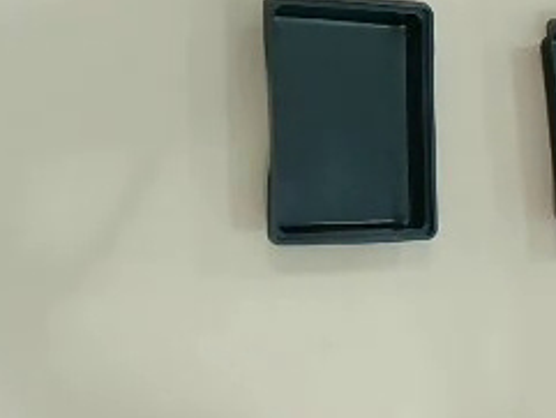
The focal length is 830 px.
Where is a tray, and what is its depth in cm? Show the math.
Location: (349, 61)
Endpoints: (270, 118), (431, 115)
Apparent span = √((431 − 270)² + (118 − 115)²) = 161 px
Physical span ≈ 13.0 cm
Depth = focal length × physical span ÷ apparent span = 830 × 13.0 ÷ 161 = 67.0 cm
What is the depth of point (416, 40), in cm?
65.7
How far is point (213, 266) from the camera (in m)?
0.62
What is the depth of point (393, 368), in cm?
67.8
